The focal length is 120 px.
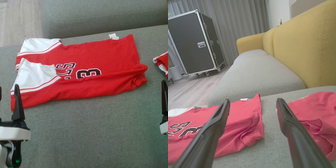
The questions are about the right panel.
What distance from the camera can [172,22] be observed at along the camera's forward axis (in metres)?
2.299

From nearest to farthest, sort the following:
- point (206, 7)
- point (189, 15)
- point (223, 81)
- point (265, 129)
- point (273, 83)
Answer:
point (265, 129), point (273, 83), point (223, 81), point (189, 15), point (206, 7)

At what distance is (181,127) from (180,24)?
266.6 cm

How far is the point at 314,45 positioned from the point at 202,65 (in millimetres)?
2507

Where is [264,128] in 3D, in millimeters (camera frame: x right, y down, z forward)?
(29, 103, 256)

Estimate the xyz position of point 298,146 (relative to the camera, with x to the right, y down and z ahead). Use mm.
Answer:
(26, 35, 62)

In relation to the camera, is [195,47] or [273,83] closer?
[273,83]

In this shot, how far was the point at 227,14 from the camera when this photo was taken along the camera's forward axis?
3.293 meters

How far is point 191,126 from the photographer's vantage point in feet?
1.028

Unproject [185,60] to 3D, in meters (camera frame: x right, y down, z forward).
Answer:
(-1.472, -0.526, 2.553)

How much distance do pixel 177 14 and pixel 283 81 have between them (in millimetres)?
3953

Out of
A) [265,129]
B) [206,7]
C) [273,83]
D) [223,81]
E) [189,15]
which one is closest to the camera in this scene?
[265,129]

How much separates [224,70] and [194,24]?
3.731 feet

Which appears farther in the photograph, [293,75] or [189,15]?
[189,15]

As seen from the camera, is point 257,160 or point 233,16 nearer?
point 257,160

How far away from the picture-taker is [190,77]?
306.1 centimetres

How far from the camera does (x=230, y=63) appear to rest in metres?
3.714

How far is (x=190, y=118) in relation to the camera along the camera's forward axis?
36.3 cm

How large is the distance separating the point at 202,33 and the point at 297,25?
2218mm

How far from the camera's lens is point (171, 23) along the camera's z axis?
2304mm

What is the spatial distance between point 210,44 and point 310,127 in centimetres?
272.4

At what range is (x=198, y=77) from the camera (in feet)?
9.536

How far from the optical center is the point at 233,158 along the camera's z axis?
0.201 meters
